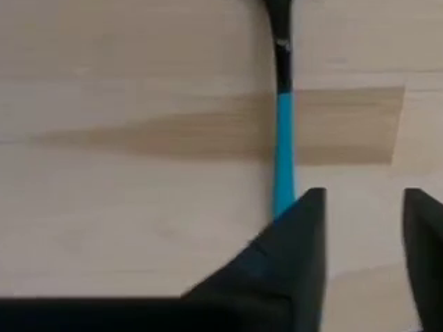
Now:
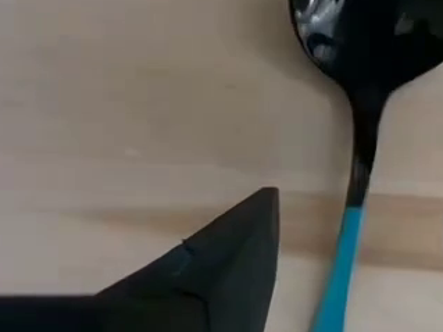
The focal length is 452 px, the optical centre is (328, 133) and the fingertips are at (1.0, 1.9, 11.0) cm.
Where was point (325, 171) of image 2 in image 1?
[249, 72]
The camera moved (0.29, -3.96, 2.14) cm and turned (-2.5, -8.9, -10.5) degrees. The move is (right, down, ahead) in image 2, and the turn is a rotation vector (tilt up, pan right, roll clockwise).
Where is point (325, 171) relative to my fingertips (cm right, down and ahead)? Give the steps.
In image 1: (249, 72)
Lens distortion: small
Corrected for the turn = (249, 72) rotated by (2.5, 8.9, 10.5) degrees = (333, 46)
Parallax in y = 46 - 171 = -125 px
Pixels from centre = 46 - 133 = -87 px
Depth = (focal length * move down - pixels from centre * move ahead) / parallax = (452 * (-3.96) - (-87) * 2.14) / (-125) = (-1789.92 - (-186.18)) / (-125) = -1603.74 / (-125) = 12.8 cm
Right of the camera = (x - centre x) * depth / focal length = (325 - 328) * 12.8 / 452 = -0.1 cm
Down from the camera = (y - centre y) * depth / focal length = (171 - 133) * 12.8 / 452 = 1.1 cm
Offset = (right, down, depth) - fingertips = (-0.1, 1.1, 12.8) - (1.0, 1.9, 11.0) = (-1.1, -0.8, 1.8) cm
Would closing now pinch that exact spot? no
